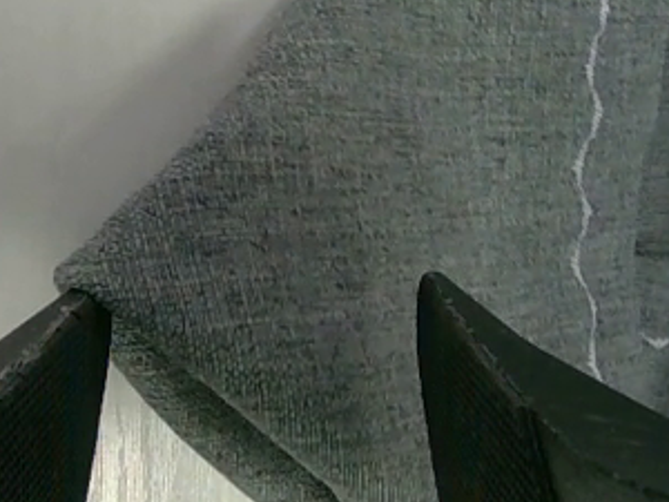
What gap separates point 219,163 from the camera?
154 millimetres

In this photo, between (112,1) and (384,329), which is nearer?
(112,1)

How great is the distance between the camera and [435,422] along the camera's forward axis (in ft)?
0.438

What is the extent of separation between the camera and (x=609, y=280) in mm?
219

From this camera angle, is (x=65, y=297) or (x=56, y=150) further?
(x=56, y=150)

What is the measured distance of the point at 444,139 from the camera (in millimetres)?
183

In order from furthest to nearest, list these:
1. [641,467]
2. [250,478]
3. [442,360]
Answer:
[250,478]
[442,360]
[641,467]

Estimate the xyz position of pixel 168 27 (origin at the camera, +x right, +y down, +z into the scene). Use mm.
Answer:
(-32, -42, 162)

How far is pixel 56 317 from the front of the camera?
12.1cm

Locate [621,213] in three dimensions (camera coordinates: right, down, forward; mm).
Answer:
(68, -10, 216)

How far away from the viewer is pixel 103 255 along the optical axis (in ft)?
0.475

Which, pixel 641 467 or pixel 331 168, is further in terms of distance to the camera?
pixel 331 168

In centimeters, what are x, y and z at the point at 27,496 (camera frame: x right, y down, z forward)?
(-3.5, 2.8, 10.0)

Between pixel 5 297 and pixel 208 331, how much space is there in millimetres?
37

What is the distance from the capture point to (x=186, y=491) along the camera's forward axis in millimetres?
178

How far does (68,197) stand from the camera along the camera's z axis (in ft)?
0.512

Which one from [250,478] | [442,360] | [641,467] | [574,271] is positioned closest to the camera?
[641,467]

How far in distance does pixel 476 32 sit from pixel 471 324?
8.5 centimetres

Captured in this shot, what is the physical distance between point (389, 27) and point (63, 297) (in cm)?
8.4

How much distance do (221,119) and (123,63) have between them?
22 mm

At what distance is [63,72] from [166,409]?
0.065 m

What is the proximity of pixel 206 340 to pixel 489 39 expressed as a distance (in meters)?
0.088

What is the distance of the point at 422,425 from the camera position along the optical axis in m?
0.183
